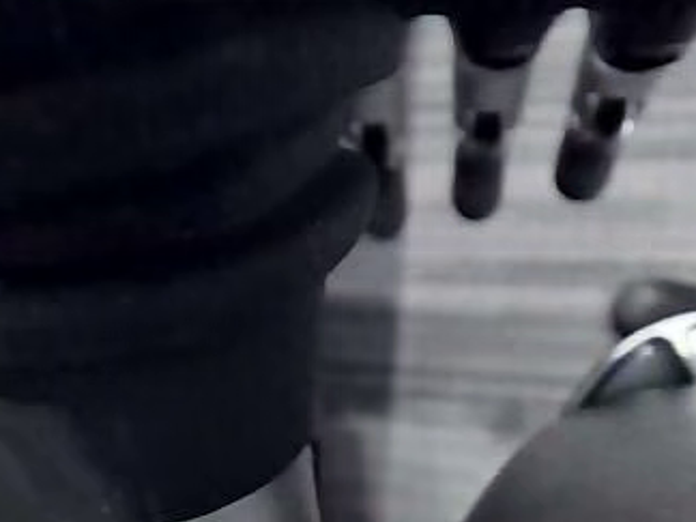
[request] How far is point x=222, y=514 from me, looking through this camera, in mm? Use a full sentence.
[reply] The camera sees point x=222, y=514 at a depth of 73 millimeters.
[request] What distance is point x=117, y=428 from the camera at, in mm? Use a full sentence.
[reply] Point x=117, y=428 is at a depth of 64 millimeters.
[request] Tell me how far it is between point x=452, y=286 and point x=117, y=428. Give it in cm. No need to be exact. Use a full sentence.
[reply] As the crow flies, point x=452, y=286 to point x=117, y=428 is 53 centimeters.
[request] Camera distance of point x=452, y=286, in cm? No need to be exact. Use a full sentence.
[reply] From the viewpoint of this photo, point x=452, y=286 is 58 centimeters away.
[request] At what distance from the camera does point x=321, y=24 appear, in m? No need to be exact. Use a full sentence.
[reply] Looking through the camera, point x=321, y=24 is about 0.05 meters away.
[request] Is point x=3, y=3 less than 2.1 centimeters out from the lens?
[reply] No
